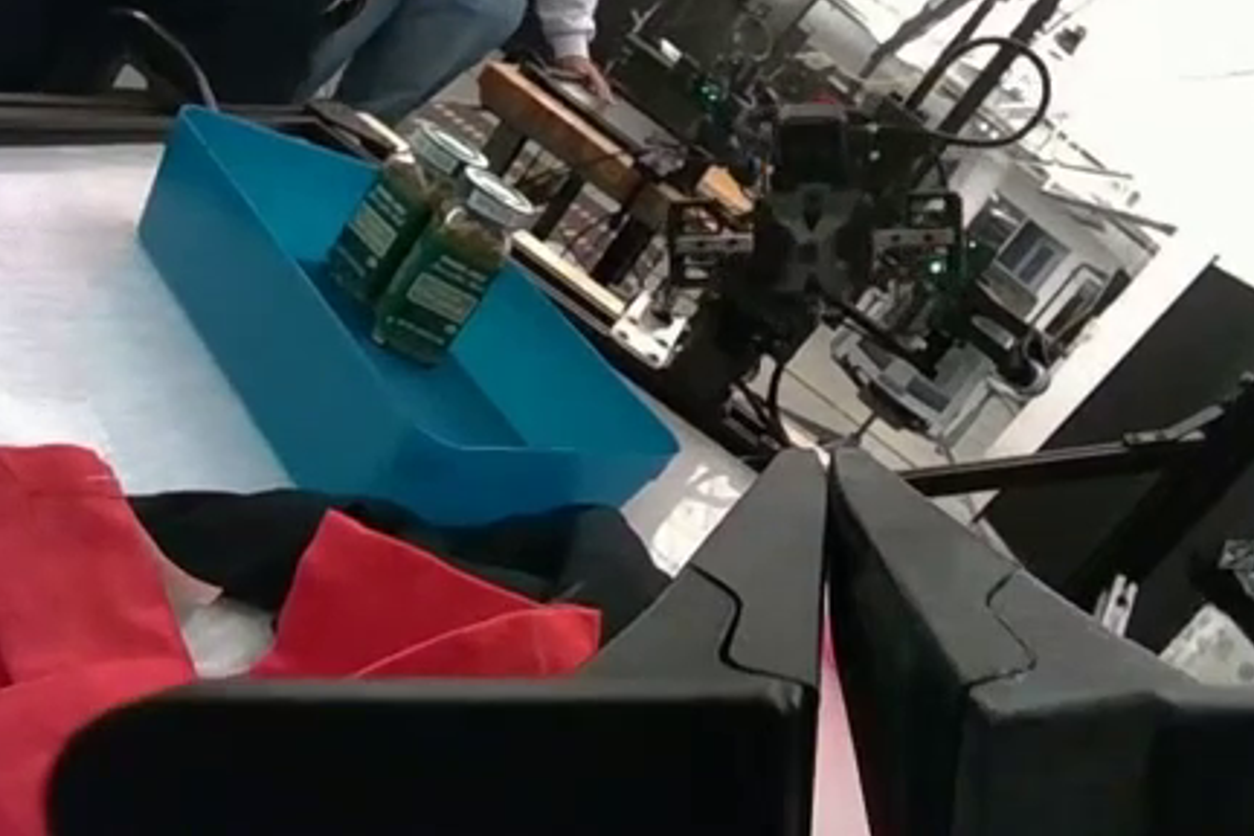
Question: Let's figure out how wide the green-lidded spice jar at (x=451, y=268) is.
Answer: Roughly 4.4 cm.

Question: In this picture, how far from the camera is the black cloth at (x=245, y=523)?
Answer: Roughly 31.6 cm.

Question: Depth check: which is nearer the camera, the blue tray at (x=552, y=457) or the green-lidded spice jar at (x=451, y=268)?
Answer: The blue tray.

Question: Longest visible extent of the green-lidded spice jar at (x=451, y=268)?
Answer: Roughly 11.4 cm.

